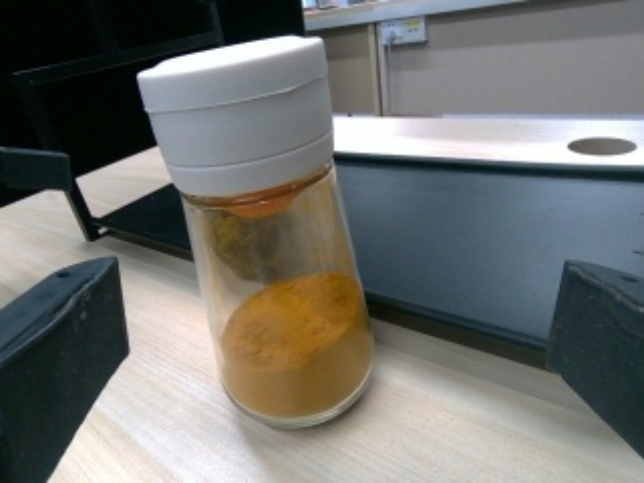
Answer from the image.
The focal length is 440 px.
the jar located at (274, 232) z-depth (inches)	5.1
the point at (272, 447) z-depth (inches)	6.1
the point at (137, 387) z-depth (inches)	7.6
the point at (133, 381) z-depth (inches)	7.8
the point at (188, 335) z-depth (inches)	8.8
